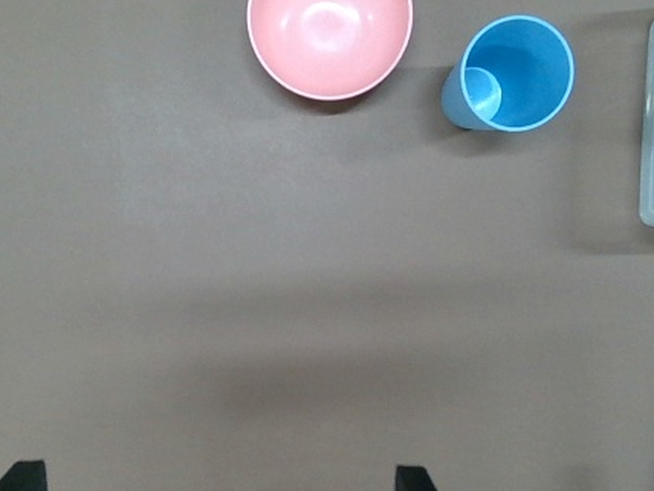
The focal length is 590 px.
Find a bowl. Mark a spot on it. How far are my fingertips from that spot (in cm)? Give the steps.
Where the fingertips would meet: at (226, 477), depth ≈ 16.4 cm
Bowl: at (330, 11), depth ≈ 52.2 cm
Forward = object depth − fingertip depth = 52.2 − 16.4 = 35.8 cm
Right of the fingertips ≈ 6.9 cm
Down from the fingertips ≈ -28.2 cm
Straight-line distance = √(forward² + right² + down²) = √(35.8² + 6.9² + (-28.2)²) = 46.1 cm
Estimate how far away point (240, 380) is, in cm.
57.1
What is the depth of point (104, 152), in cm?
55.2
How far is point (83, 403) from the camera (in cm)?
57.7
